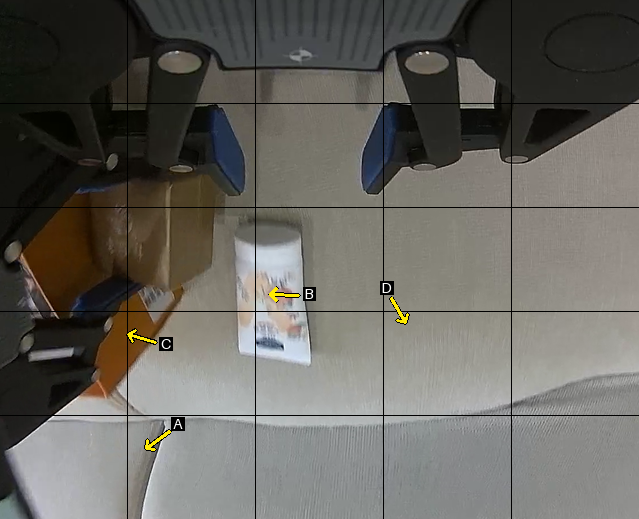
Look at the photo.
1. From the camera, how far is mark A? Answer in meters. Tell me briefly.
About 0.439 meters from the camera.
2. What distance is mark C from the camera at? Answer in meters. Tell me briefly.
Close to 0.229 meters.
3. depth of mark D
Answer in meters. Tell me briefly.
It's 0.277 meters away.
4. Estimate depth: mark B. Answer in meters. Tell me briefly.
It's roughly 0.253 meters from the lens.
